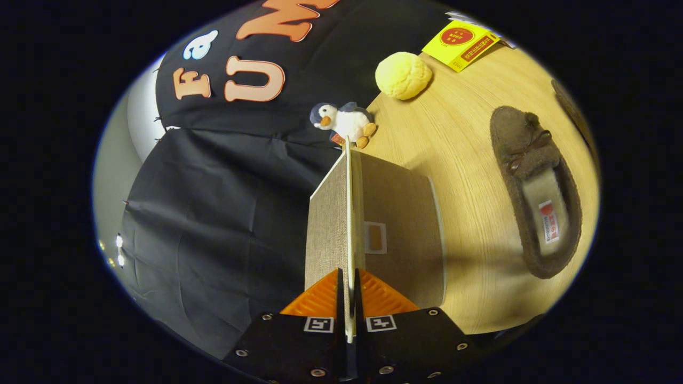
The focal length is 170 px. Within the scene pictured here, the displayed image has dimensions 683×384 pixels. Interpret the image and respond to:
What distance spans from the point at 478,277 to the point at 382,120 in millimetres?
551

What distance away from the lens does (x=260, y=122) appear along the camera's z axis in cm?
82.2

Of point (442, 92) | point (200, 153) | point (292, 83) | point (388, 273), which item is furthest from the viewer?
point (200, 153)

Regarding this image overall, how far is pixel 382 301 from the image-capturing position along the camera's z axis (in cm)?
9.3

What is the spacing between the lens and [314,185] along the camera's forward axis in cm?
102.3

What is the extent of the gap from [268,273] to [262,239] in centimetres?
19.8

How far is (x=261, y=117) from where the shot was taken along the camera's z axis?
2.582ft

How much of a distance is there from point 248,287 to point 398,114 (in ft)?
3.326

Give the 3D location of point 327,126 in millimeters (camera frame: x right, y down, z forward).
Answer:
(-63, -276, 535)

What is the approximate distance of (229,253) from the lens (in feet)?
2.211

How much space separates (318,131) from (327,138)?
7.6cm

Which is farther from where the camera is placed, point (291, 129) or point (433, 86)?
point (291, 129)

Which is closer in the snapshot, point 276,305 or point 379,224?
point 379,224

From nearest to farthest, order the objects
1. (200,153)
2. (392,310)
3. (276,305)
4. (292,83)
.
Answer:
(392,310) → (292,83) → (276,305) → (200,153)

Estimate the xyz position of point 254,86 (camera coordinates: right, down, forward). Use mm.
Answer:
(-433, -606, 570)

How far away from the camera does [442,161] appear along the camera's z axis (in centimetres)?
30.0

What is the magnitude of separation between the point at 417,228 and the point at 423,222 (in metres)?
0.023

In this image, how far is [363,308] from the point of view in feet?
0.282

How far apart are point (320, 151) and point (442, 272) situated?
0.960 m

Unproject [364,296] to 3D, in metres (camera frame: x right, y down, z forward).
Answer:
(0.012, 0.075, 0.100)

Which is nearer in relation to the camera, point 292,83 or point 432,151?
point 432,151

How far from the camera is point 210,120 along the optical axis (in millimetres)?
722

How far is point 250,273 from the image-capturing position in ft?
2.229
